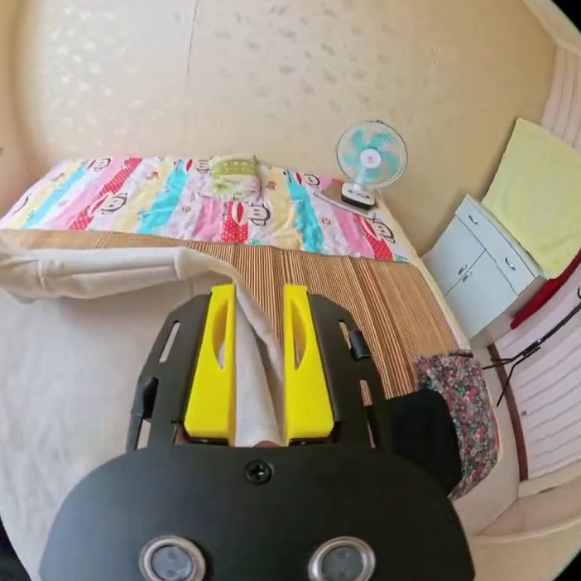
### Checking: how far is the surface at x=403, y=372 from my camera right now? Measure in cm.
It's about 65.0 cm away.

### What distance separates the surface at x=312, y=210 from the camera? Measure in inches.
Maybe 44.6 in.

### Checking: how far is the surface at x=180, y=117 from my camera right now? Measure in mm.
Close to 1033 mm.

